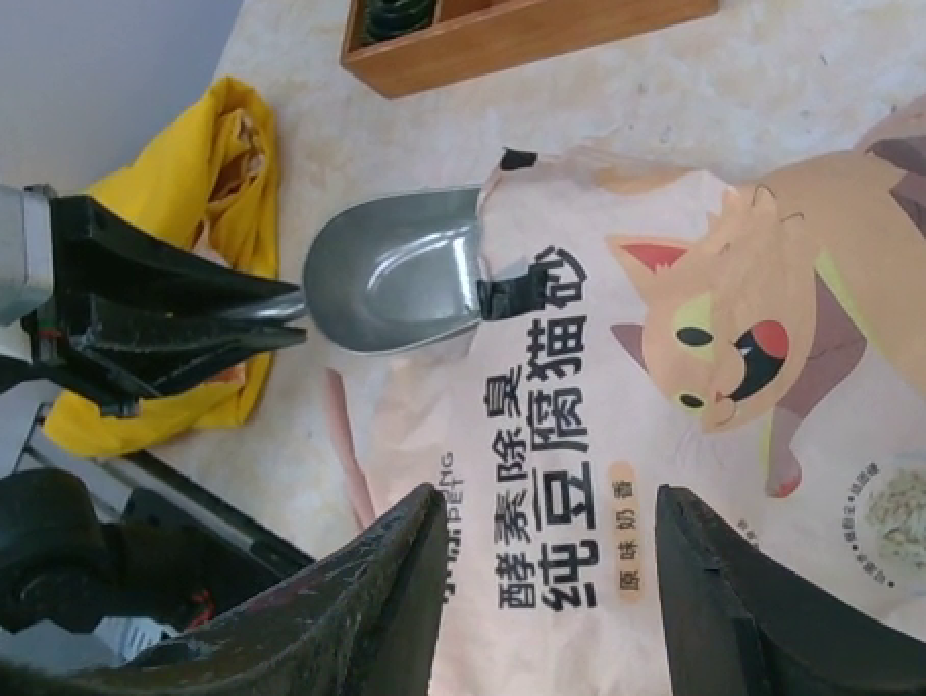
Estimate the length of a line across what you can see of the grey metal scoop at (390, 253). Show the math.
Physical size ≈ 7.9 cm
Edges: (389, 196), (393, 351)
Size in the image = √((393 - 389)² + (351 - 196)²) = 155 px
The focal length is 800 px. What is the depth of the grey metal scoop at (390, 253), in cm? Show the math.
Depth = focal length × physical size / size in the image = 800 × 7.9 / 155 = 40.8 cm
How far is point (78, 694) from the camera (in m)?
0.039
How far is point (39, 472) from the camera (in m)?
0.486
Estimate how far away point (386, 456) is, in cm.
38.1
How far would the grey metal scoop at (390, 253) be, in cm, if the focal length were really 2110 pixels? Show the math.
Depth = focal length × physical size / size in the image = 2110 × 7.9 / 155 = 107.5 cm
